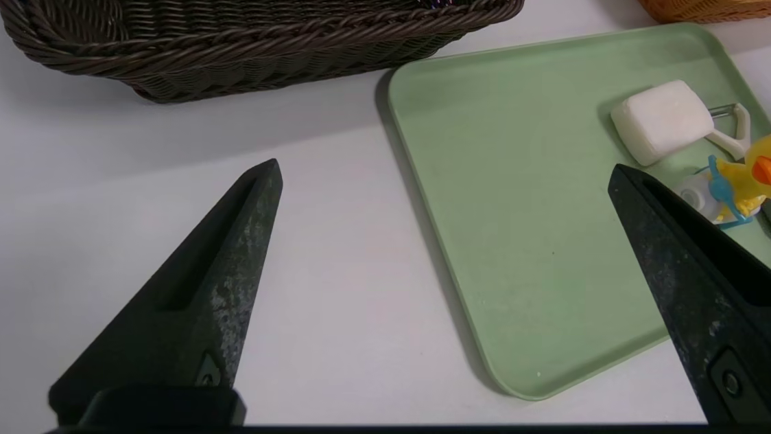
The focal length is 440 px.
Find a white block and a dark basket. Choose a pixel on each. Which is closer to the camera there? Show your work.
White block: pixel (661, 119), depth ≈ 38.2 cm
Dark basket: pixel (198, 19), depth ≈ 33.0 cm
Depths: 33.0 < 38.2
Closer: dark basket
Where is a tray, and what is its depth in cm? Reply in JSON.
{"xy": [509, 136], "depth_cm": 37.1}
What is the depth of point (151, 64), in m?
0.22
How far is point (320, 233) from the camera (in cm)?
30.5
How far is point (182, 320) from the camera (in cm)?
7.1
